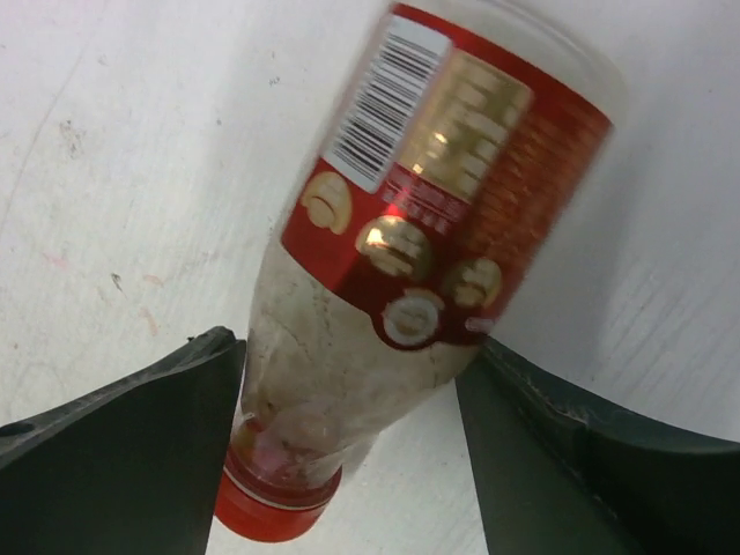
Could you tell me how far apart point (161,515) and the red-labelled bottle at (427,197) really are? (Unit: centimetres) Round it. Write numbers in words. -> Eight centimetres
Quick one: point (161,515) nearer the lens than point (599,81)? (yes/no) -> Yes
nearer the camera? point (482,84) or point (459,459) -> Point (482,84)
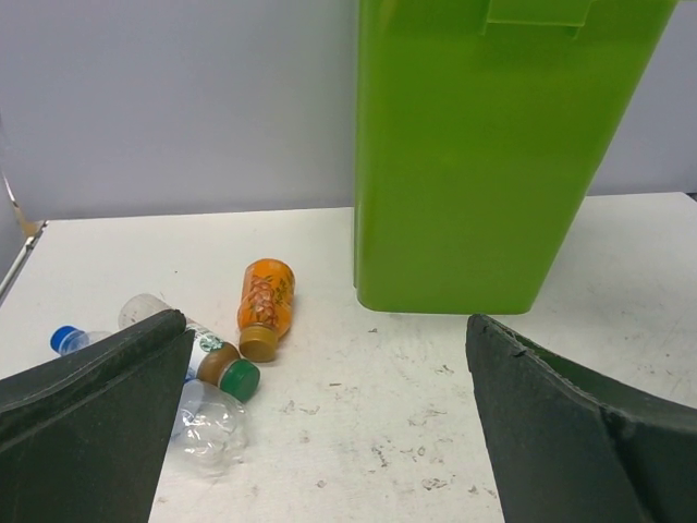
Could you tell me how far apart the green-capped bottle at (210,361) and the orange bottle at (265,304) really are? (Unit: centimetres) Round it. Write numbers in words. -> Nine centimetres
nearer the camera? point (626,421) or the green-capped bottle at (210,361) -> Point (626,421)
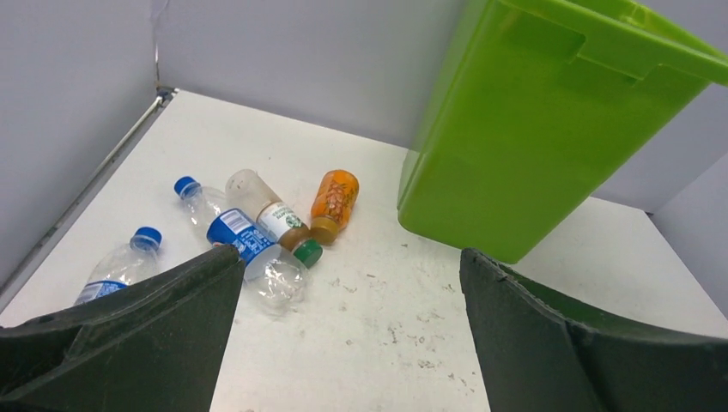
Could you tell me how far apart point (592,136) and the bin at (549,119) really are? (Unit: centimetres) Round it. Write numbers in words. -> Six centimetres
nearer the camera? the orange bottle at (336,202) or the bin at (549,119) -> The bin
